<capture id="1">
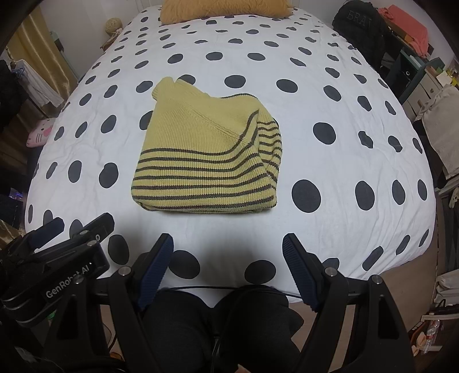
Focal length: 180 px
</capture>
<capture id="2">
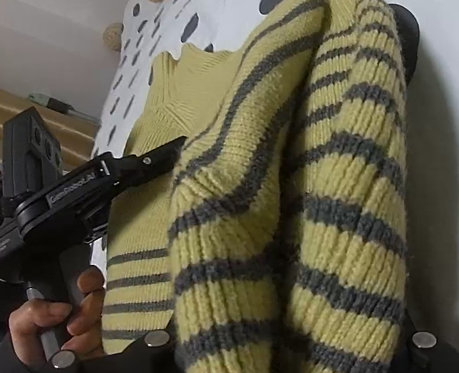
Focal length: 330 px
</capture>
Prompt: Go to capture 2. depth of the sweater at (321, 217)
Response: 3.1 in

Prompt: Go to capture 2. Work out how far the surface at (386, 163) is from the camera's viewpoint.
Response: 3.1 in

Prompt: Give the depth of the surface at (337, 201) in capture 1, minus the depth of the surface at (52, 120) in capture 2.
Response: -65.9 in

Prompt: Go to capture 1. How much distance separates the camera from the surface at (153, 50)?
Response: 22.2 in

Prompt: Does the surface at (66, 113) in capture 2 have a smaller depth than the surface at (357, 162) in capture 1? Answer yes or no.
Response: no

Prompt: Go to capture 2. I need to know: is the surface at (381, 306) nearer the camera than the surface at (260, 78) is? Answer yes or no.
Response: yes

